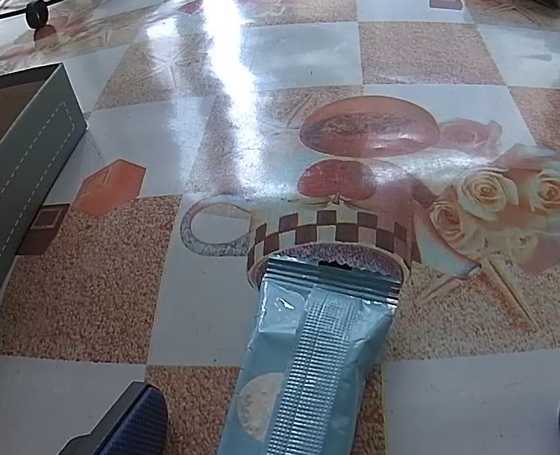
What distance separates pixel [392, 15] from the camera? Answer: Its depth is about 23.4cm.
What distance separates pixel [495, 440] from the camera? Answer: Its depth is about 9.5cm.
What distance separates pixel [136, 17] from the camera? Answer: Its depth is about 28.2cm.
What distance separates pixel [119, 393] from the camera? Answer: Its depth is about 11.9cm.
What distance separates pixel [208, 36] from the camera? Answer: Its depth is about 24.3cm.
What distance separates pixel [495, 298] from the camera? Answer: Its depth is about 12.0cm.
